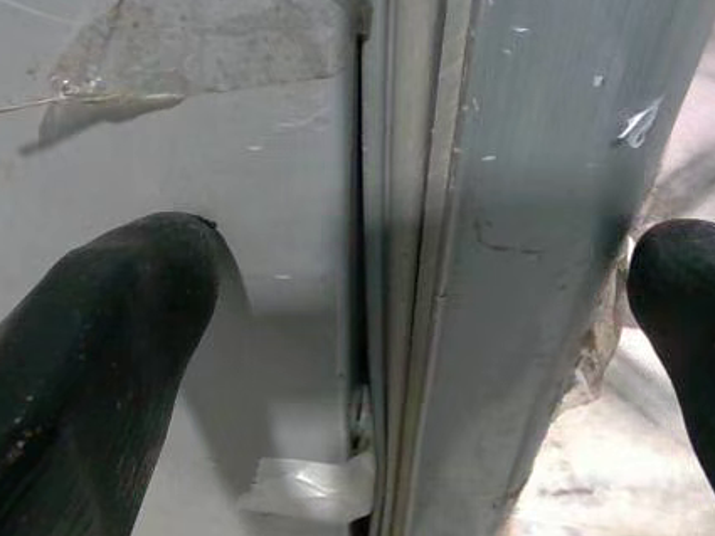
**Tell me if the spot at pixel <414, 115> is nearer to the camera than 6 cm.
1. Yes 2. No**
2

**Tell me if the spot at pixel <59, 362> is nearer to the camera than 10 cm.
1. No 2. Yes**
2

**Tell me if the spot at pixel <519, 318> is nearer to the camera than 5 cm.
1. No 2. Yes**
1

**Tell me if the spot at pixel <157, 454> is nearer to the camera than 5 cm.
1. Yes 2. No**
2

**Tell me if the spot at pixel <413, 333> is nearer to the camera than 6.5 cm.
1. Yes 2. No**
2

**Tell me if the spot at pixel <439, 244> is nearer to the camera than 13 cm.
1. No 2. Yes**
2

